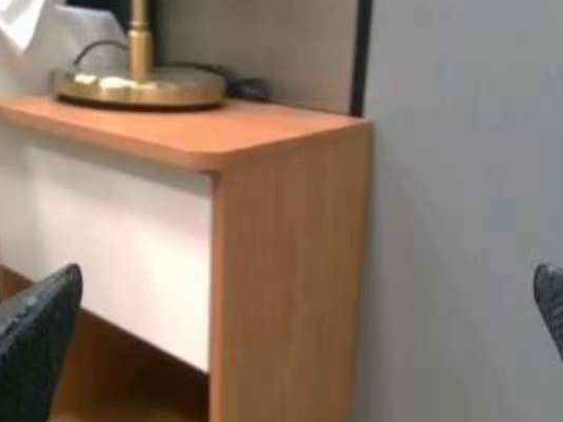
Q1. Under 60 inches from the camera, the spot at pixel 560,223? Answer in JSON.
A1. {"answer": true}

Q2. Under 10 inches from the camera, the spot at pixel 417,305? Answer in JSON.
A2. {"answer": false}

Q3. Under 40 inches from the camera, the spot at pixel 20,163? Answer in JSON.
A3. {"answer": true}

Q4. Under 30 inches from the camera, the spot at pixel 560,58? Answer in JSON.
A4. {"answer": true}

